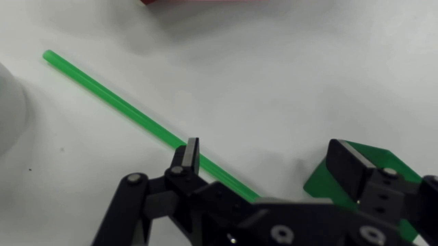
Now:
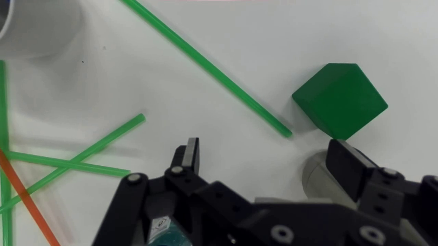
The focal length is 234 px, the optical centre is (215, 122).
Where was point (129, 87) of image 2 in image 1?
[97, 200]
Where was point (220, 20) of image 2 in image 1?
[219, 105]
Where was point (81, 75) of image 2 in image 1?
[27, 188]
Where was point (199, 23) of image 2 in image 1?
[192, 110]
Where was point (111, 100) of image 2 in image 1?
[70, 219]
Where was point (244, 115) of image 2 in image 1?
hidden
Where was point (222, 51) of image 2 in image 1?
[223, 143]
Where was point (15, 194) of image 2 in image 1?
out of view
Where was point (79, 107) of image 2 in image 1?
[22, 234]
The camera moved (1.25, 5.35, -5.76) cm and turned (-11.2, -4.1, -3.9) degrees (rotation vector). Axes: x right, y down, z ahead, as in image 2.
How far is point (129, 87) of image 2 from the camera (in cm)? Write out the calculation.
Match in image 1: (97, 200)
Lens distortion: small
Without the rotation = (97, 200) rotated by (11.2, 4.1, 3.9) degrees = (118, 143)
Shift in y = 143 − 87 = 56 px
Pixels from centre = 143 − 122 = 21 px
Depth = (focal length × move down − pixels from centre × move ahead) ÷ shift = (234 × 5.35 − 21 × (-5.76)) ÷ 56 = (1251.9 − (-120.96)) ÷ 56 = 1372.86 ÷ 56 = 24.5 cm
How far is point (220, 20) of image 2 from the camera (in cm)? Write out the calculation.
Match in image 1: (219, 105)
Lens distortion: small
Without the rotation = (219, 105) rotated by (11.2, 4.1, 3.9) degrees = (239, 59)
Shift in y = 59 − 20 = 39 px
Pixels from centre = 59 − 122 = -63 px
Depth = (focal length × move down − pixels from centre × move ahead) ÷ shift = (234 × 5.35 − (-63) × (-5.76)) ÷ 39 = (1251.9 − 362.88) ÷ 39 = 889.02 ÷ 39 = 22.8 cm
